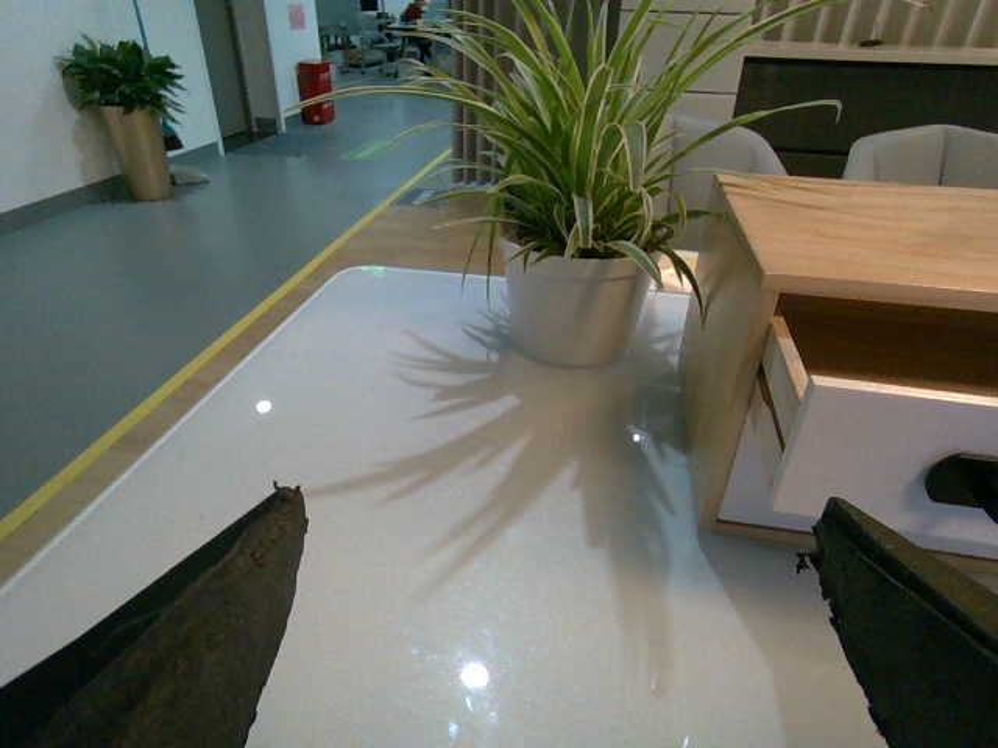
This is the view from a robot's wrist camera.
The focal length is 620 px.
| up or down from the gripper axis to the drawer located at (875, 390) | down |
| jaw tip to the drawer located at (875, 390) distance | 238 mm |
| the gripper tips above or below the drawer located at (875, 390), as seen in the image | below |
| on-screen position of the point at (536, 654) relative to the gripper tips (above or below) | below |
